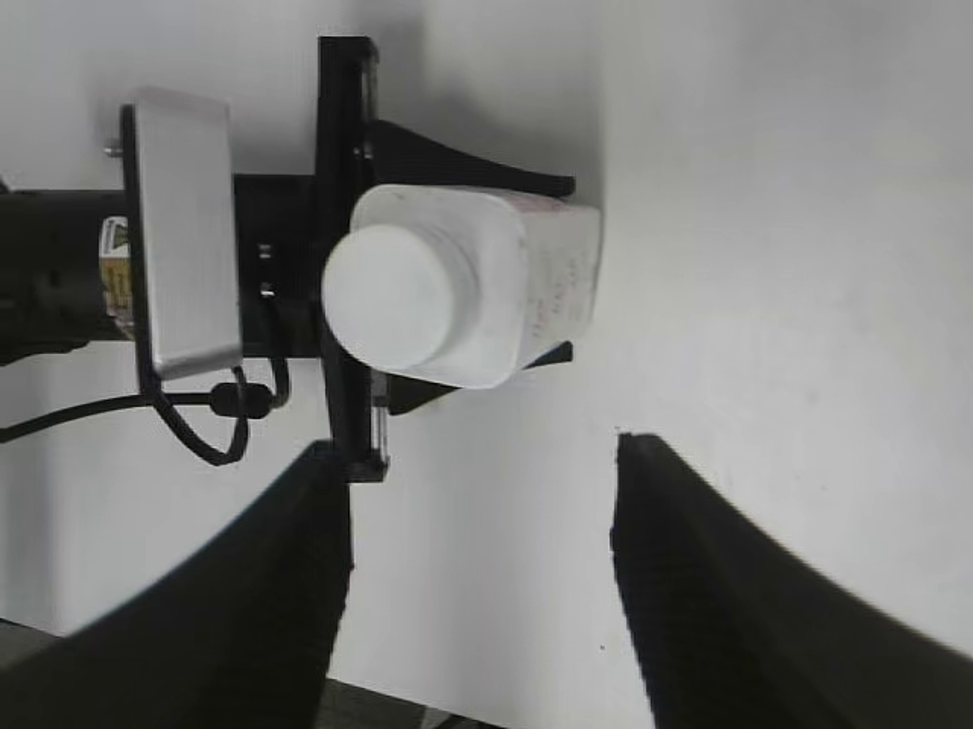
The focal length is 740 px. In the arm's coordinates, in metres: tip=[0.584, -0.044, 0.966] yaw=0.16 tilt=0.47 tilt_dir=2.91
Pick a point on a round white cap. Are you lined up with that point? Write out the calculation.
Round white cap: at (393, 296)
Going straight down, the gripper lands at: (682, 292)
Error right in the picture ≈ -0.054 m
Error up in the picture ≈ 0.017 m
Picture right, in the arm's axes = (cos(yaw), sin(yaw)) = (cos(0.16), sin(0.16)) = (0.987, 0.159)
Picture up, in the arm's axes = (-sin(yaw), cos(yaw)) = (-0.159, 0.987)
Move = error right × picture right + error up × picture up = -0.054 × (0.987, 0.159) + 0.017 × (-0.159, 0.987) = (-0.056, 0.008) m
Goal = tip + move = (0.584, -0.044) + (-0.056, 0.008) = (0.528, -0.036) m
Length of the move = √((-0.056)² + 0.008²) = 0.057 m
Lined up (within 0.02 m)? 0.057 ≥ 0.02, so no
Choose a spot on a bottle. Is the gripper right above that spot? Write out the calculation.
Bottle: at (453, 284)
Going straight down, the gripper lands at: (682, 292)
Error right in the picture ≈ -0.037 m
Error up in the picture ≈ 0.020 m
Picture right, in the arm's axes = (cos(yaw), sin(yaw)) = (cos(0.16), sin(0.16)) = (0.987, 0.159)
Picture up, in the arm's axes = (-sin(yaw), cos(yaw)) = (-0.159, 0.987)
Move = error right × picture right + error up × picture up = -0.037 × (0.987, 0.159) + 0.020 × (-0.159, 0.987) = (-0.040, 0.014) m
Goal = tip + move = (0.584, -0.044) + (-0.040, 0.014) = (0.544, -0.030) m
Length of the move = √((-0.040)² + 0.014²) = 0.042 m
Lined up (within 0.02 m)? 0.042 ≥ 0.02, so no
